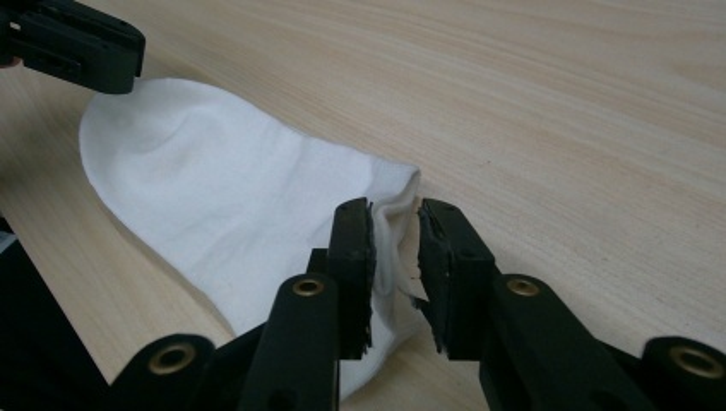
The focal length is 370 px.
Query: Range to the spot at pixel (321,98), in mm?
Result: 193 millimeters
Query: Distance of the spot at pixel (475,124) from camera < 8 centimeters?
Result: No
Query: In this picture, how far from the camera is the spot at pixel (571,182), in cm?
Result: 14.2 centimeters
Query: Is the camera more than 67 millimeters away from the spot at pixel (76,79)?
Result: Yes
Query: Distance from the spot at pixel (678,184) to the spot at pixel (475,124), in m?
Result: 0.077 meters
